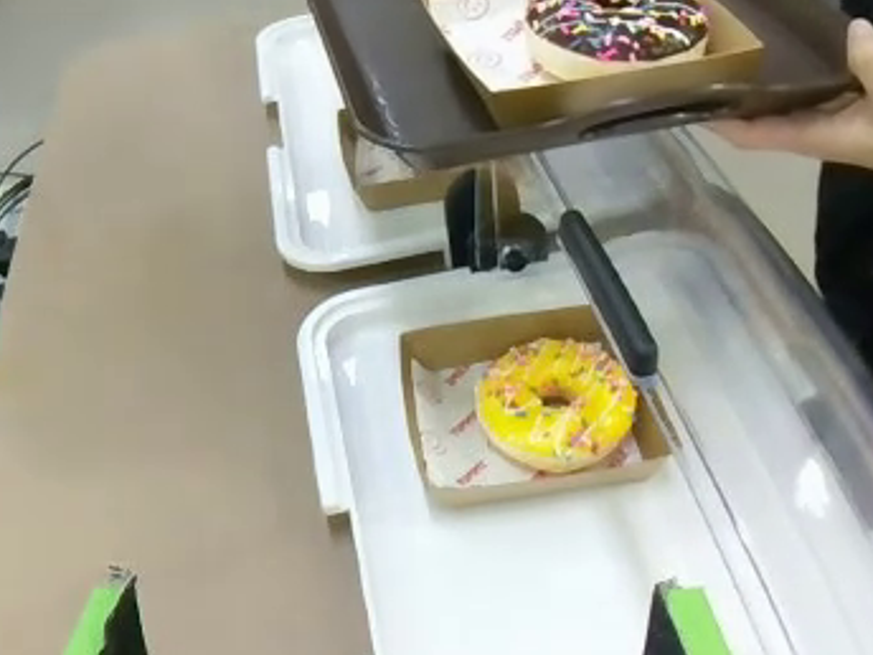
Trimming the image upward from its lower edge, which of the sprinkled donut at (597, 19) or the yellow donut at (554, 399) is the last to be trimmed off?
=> the sprinkled donut
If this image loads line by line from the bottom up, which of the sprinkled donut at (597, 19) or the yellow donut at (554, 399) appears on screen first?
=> the yellow donut
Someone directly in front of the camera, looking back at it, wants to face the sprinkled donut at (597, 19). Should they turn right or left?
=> left
